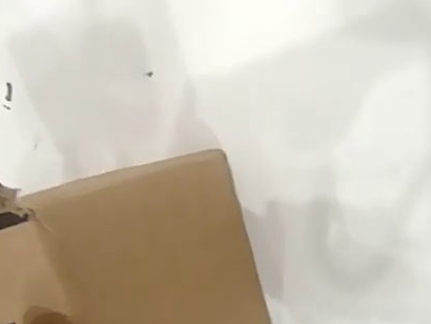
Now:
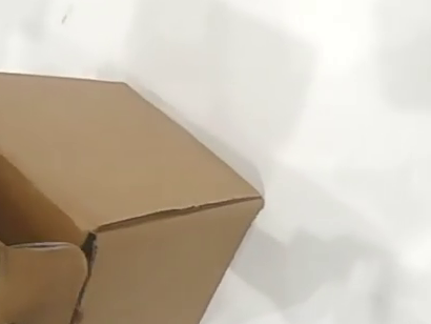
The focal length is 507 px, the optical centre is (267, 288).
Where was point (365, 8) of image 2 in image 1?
[314, 116]
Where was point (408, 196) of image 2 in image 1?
[388, 278]
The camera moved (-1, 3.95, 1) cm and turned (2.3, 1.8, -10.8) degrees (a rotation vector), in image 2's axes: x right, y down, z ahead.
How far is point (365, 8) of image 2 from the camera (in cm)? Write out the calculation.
In image 1: (314, 116)
Lens distortion: small
Corrected for the turn = (314, 116) rotated by (-2.3, -1.8, 10.8) degrees = (327, 149)
Shift in y = 149 - 8 = 141 px
Pixels from centre = 149 - 288 = -139 px
Depth = (focal length * move down - pixels from centre * move ahead) / shift = (507 * 3.95 - (-139) * 1) / 141 = (2002.65 - (-139)) / 141 = 2141.65 / 141 = 15.2 cm
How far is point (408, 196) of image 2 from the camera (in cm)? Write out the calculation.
In image 1: (388, 278)
Lens distortion: small
Corrected for the turn = (388, 278) rotated by (-2.3, -1.8, 10.8) degrees = (369, 319)
Shift in y = 319 - 196 = 123 px
Pixels from centre = 319 - 288 = 31 px
Depth = (focal length * move down - pixels from centre * move ahead) / shift = (507 * 3.95 - 31 * 1) / 123 = (2002.65 - 31) / 123 = 1971.65 / 123 = 16.0 cm
